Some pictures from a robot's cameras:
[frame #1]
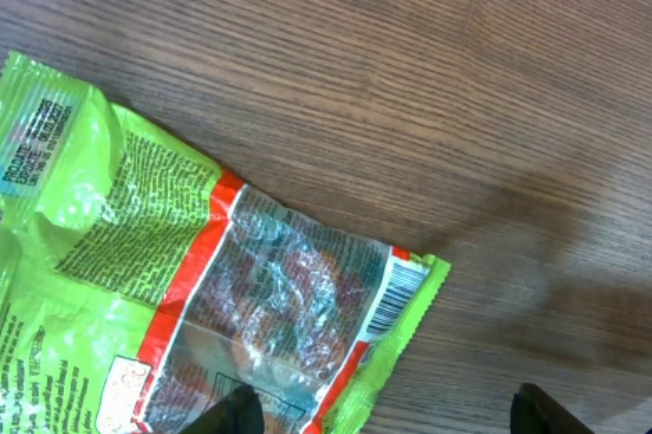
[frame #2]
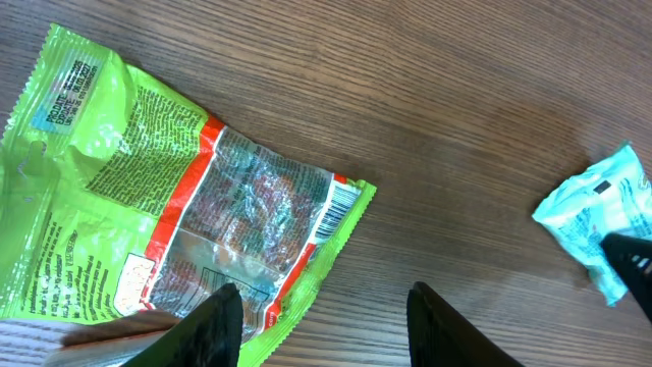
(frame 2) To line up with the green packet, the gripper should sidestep left.
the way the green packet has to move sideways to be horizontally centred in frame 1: right.
